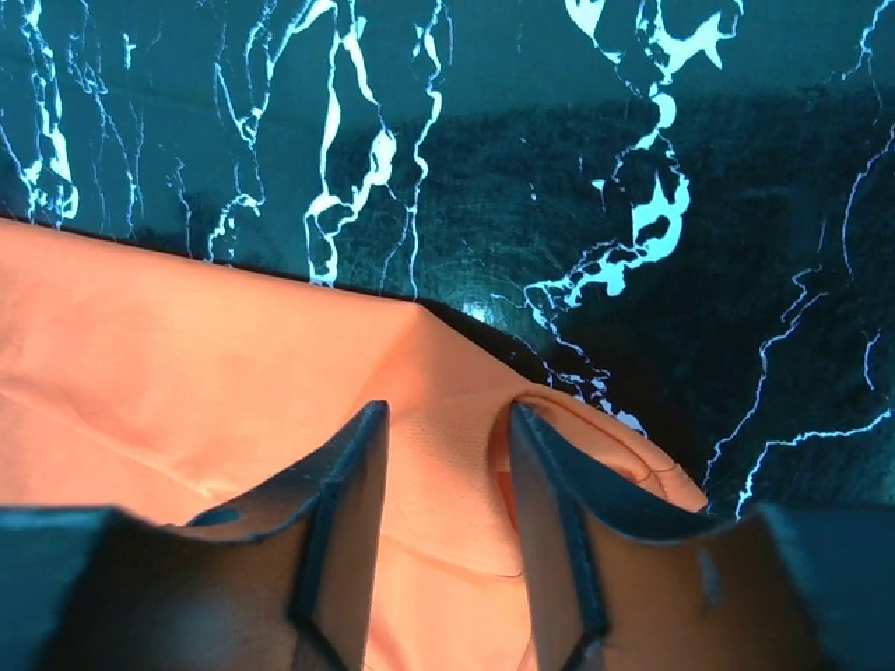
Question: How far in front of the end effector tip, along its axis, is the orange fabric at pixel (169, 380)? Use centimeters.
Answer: 8.8 cm

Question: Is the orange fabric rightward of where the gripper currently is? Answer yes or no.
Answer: no

